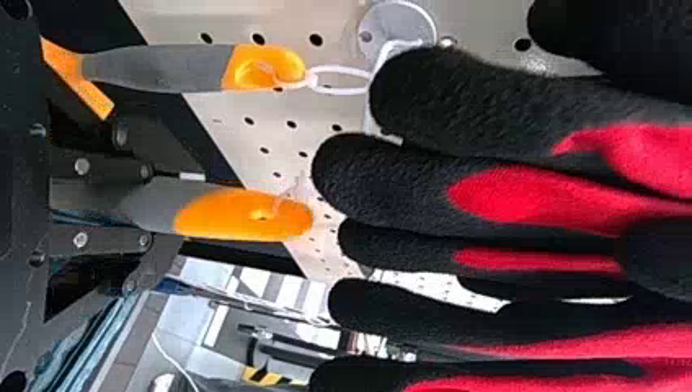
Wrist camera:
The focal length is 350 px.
- How far is the surface at (640, 342) from where the picture was taken? Say it as you would aloud.
- six centimetres
- How far is the surface at (278, 141) from where the picture was taken? Say it as you would aloud.
- twenty-three centimetres
- How far is the surface at (616, 340) from where the picture was taken? Say it as you would aloud.
- six centimetres
- How far is the surface at (348, 54) from where the picture was taken? Say it as you would aloud.
- sixteen centimetres
- How far is the surface at (433, 173) from where the picture was taken? Say it as you would aloud.
- five centimetres
- How far is the surface at (407, 249) from where the picture was taken? Say it as you would aloud.
- seven centimetres
- camera to the surface at (521, 366) distance pls
Say it as you would aloud.
- eight centimetres
